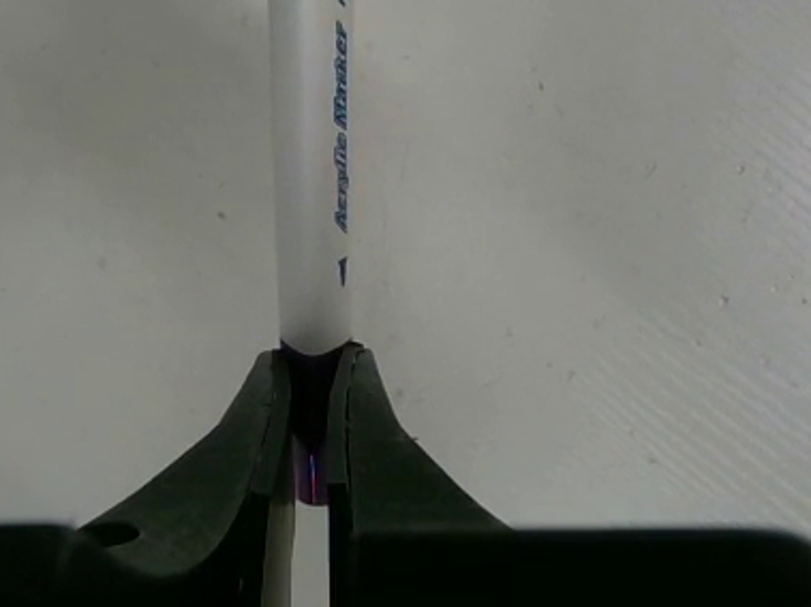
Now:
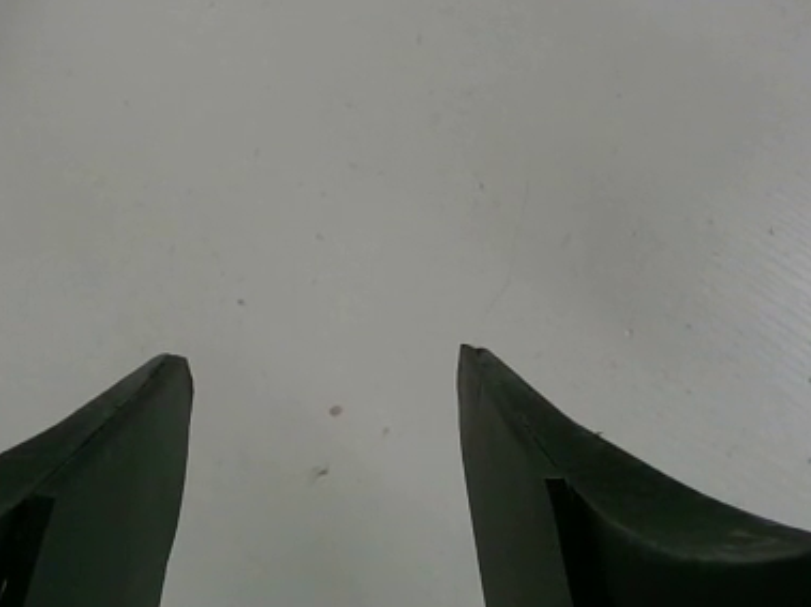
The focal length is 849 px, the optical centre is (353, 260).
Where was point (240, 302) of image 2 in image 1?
[219, 215]
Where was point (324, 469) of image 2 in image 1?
hidden
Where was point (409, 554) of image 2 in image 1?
hidden
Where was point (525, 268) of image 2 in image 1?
[589, 202]
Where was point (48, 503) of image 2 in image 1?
on the gripper
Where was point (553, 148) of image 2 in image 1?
[639, 40]
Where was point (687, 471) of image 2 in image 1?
[779, 482]
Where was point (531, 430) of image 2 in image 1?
on the gripper
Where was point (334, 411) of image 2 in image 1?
hidden
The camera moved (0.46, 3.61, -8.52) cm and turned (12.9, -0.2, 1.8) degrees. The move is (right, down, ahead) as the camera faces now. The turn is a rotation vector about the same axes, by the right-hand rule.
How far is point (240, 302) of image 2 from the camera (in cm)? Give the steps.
Same point in image 1: (219, 215)
Lens distortion: small
Without the rotation = (219, 215) rotated by (-12.9, 0.2, -1.8) degrees = (222, 412)
Disparity in y = 412 - 302 = 110 px
Pixels from centre = 412 - 260 = 152 px
Depth = (focal length * move down - pixels from centre * move ahead) / disparity = (849 * 3.61 - 152 * (-8.52)) / 110 = (3064.89 - (-1295.04)) / 110 = 4359.93 / 110 = 39.6 cm
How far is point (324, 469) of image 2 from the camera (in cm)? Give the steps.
Same point in image 1: hidden, so can't triangulate
Depth by eye ≈ 36.1 cm
